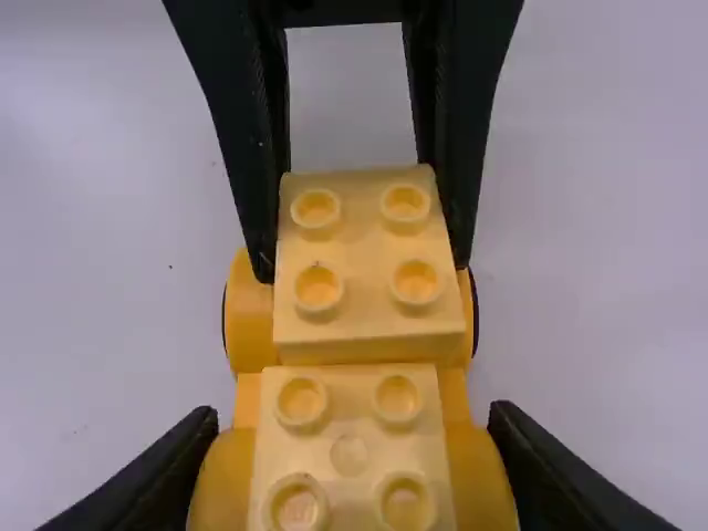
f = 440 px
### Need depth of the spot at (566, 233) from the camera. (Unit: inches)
~5.7 inches.

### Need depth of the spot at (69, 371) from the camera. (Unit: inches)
~4.8 inches.

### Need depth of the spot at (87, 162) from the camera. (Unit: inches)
~6.8 inches.

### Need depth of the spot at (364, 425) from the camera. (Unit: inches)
~2.9 inches.

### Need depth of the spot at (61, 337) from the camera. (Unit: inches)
~5.1 inches.

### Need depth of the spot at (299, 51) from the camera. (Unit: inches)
~8.4 inches.

